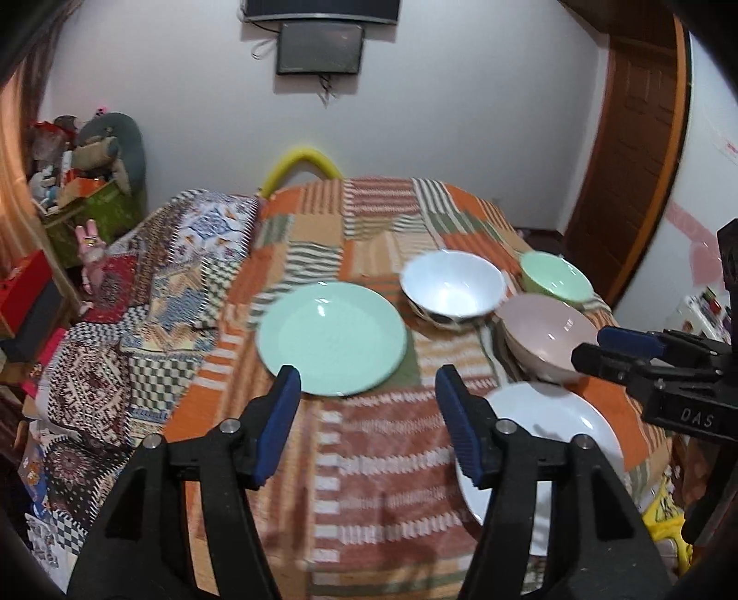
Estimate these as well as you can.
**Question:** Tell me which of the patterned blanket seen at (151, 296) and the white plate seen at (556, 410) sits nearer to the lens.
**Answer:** the white plate

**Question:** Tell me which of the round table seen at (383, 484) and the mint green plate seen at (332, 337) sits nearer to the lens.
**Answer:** the round table

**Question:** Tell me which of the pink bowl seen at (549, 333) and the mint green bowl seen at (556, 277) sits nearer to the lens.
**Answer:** the pink bowl

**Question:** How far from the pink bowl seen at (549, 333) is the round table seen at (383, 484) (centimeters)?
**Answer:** 29.3 cm

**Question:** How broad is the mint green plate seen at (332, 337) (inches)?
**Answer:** 7.4 in

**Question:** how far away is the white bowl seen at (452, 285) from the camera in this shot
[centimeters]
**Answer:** 42.4 cm

